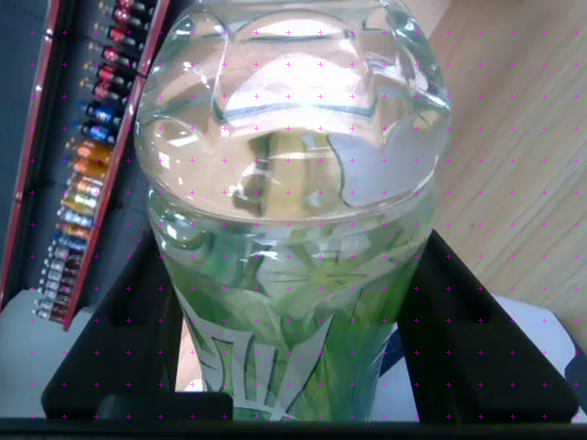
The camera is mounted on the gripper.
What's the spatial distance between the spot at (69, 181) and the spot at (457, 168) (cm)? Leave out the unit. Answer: 191
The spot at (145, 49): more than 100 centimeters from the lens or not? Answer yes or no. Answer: yes
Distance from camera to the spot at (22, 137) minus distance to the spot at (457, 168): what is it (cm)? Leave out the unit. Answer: 145
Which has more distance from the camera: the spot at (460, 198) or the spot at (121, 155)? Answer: spot at (121, 155)
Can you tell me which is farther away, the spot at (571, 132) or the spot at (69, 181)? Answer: spot at (69, 181)
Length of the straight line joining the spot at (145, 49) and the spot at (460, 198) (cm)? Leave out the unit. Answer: 158
